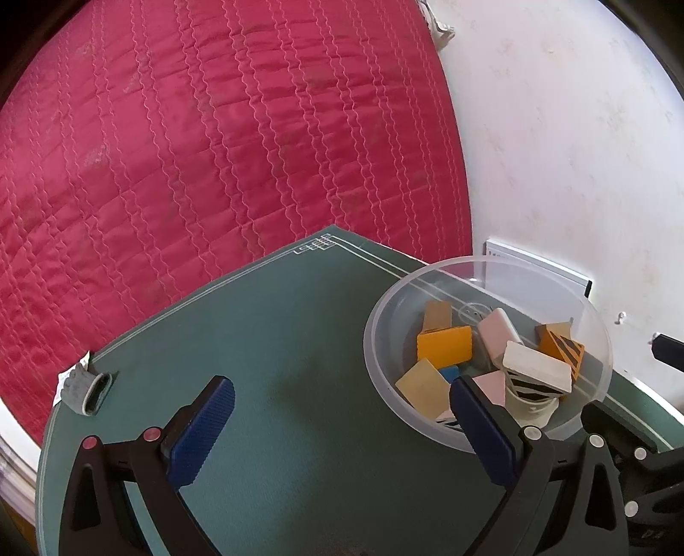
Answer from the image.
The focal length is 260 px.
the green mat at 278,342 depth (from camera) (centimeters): 28.8
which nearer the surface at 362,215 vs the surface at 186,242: surface at 186,242
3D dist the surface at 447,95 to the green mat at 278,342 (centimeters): 80.0
